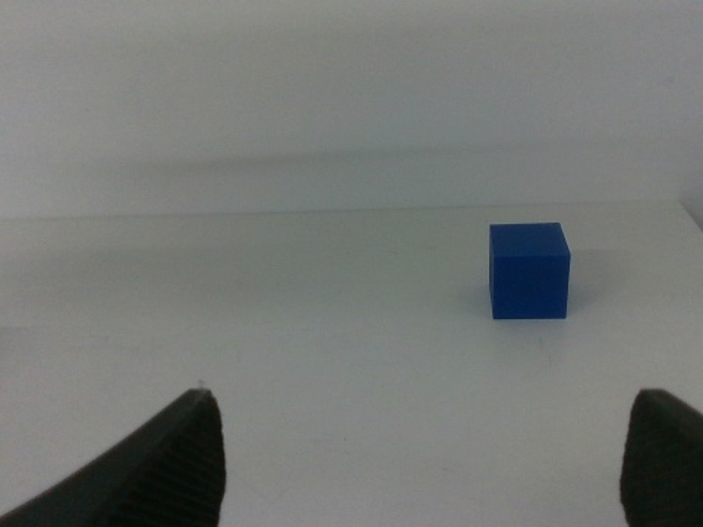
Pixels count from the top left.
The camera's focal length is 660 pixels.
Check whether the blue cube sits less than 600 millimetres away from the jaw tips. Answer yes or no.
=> Yes
